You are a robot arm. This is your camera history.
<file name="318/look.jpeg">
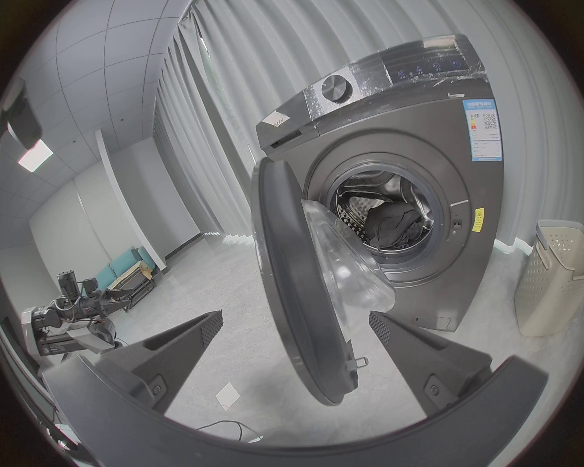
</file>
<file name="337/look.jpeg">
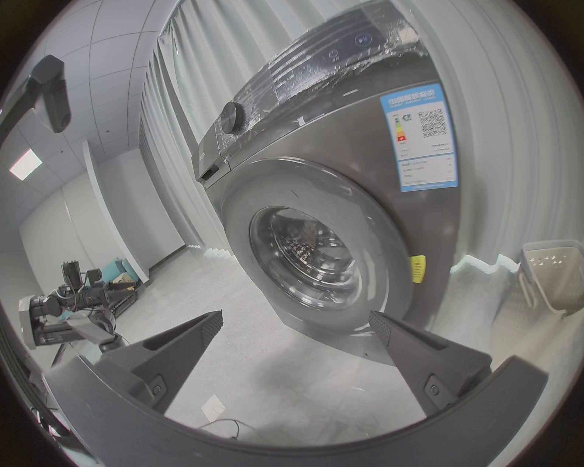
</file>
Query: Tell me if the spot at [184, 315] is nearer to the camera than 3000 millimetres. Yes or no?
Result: yes
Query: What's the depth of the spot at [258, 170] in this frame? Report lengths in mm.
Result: 270 millimetres
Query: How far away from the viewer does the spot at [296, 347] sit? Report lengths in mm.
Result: 608 millimetres
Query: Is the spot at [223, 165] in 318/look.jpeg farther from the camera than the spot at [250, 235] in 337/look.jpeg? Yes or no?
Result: yes
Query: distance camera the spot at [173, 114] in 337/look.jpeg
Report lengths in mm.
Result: 1004 millimetres
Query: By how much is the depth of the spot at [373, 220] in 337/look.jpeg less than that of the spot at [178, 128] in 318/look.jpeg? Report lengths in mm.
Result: 1257 millimetres
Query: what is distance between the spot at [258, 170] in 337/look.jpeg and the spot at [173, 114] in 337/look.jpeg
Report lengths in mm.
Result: 1582 millimetres
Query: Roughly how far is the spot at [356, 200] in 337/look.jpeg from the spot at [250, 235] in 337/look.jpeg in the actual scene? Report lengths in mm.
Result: 296 millimetres
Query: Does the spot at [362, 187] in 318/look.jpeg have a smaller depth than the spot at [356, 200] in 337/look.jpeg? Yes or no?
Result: no
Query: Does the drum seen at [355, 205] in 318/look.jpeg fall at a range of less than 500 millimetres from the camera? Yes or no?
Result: no
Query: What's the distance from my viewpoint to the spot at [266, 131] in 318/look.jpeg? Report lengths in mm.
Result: 420 millimetres
